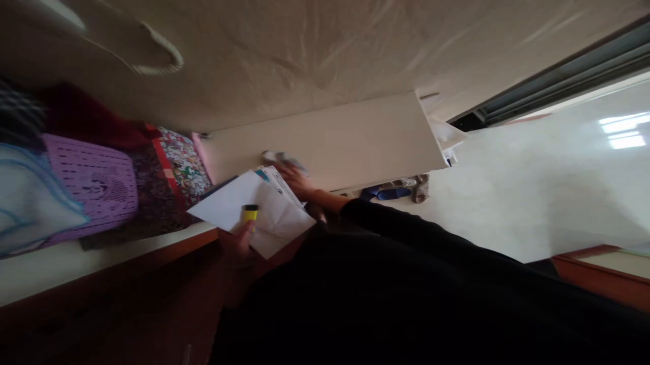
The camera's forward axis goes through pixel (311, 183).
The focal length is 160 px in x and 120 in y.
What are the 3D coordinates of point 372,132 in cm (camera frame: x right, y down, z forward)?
(27.3, -30.8, 71.1)

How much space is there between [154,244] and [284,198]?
46.2cm

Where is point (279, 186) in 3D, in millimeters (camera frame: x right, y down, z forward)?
(-73, 7, 362)

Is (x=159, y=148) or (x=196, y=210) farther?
(x=159, y=148)

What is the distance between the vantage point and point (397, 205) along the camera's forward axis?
1.37m

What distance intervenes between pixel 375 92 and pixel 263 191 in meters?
0.47

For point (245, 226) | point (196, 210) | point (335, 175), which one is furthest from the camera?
point (335, 175)

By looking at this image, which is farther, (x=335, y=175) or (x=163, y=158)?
(x=335, y=175)

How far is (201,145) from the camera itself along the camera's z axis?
0.46 metres

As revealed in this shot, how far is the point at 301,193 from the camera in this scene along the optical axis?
0.42 meters

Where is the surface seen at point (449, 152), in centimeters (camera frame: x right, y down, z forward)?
(65.0, -19.9, 74.3)

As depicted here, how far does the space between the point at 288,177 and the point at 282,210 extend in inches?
5.18

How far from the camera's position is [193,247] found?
0.59 metres

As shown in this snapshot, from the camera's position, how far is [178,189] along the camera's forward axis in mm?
347

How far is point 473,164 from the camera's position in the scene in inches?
62.99

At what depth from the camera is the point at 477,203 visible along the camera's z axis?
5.548 ft

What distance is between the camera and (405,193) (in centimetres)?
142.2

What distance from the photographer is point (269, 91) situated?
35.6 cm

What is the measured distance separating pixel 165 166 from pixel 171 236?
0.33 metres

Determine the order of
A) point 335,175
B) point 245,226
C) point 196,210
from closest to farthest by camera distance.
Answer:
point 196,210 < point 245,226 < point 335,175

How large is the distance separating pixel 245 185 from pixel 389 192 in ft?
4.35

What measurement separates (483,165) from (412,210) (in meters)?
1.05
